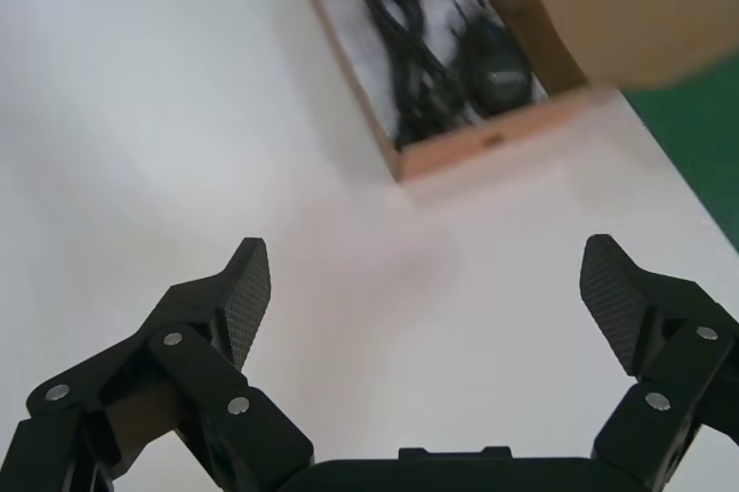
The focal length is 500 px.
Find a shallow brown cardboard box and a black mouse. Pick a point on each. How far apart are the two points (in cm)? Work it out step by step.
Shallow brown cardboard box: pixel (625, 15), depth ≈ 42.4 cm
Black mouse: pixel (493, 69), depth ≈ 44.2 cm
Difference in the image plane ≈ 11.7 cm
Depth difference = 44.2 - 42.4 = 1.8 cm
Straight-line distance = √(difference in the image plane² + depth difference²) = √(11.7² + 1.8²) = 11.8 cm
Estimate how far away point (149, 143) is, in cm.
43.5
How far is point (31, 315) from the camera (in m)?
0.39
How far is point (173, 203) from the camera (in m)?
0.42
